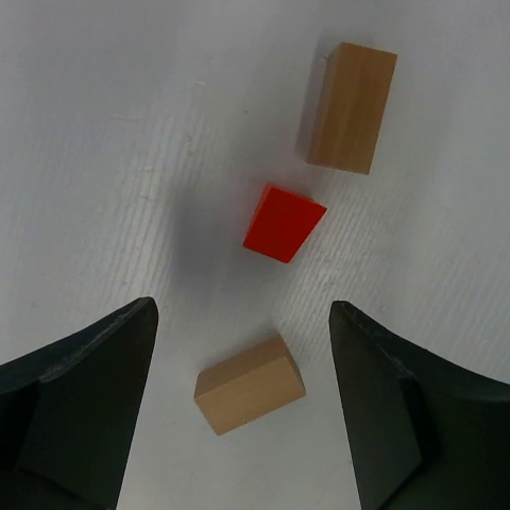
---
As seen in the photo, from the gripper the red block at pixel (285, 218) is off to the right.
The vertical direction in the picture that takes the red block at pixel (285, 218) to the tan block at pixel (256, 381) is down.
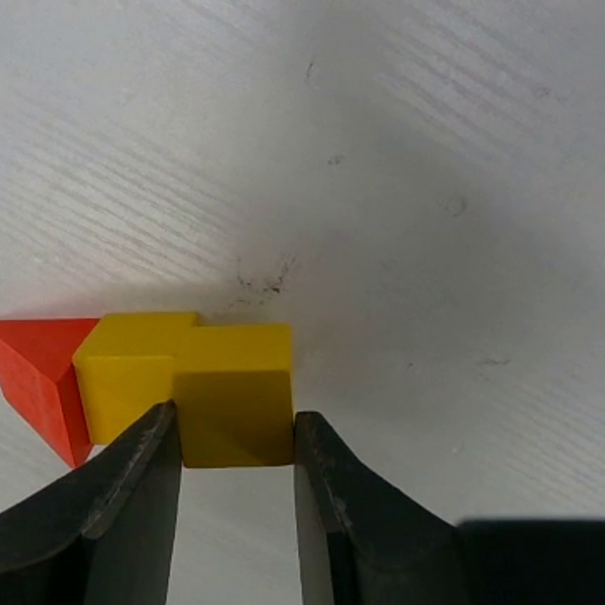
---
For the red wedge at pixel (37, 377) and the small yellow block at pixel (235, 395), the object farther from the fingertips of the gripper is the red wedge.
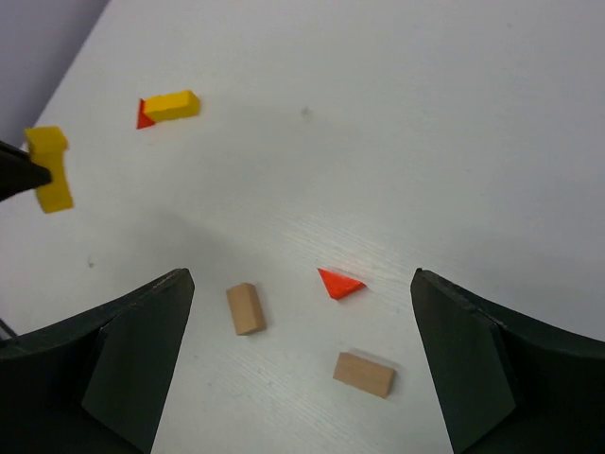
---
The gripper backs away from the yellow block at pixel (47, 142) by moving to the right.
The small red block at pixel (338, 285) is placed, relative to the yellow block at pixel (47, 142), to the right in this shot.
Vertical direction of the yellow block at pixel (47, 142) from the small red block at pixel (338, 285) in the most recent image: up
